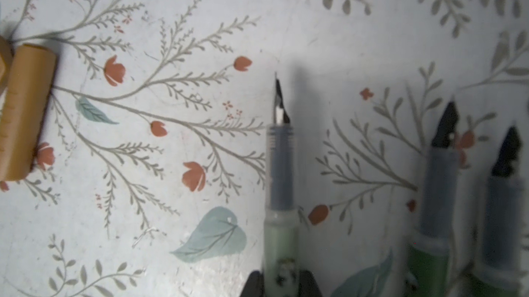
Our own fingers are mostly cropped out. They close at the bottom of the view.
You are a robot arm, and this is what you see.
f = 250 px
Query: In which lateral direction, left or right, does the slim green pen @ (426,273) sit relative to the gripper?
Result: right
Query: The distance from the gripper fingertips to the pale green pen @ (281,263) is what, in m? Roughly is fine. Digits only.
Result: 0.02
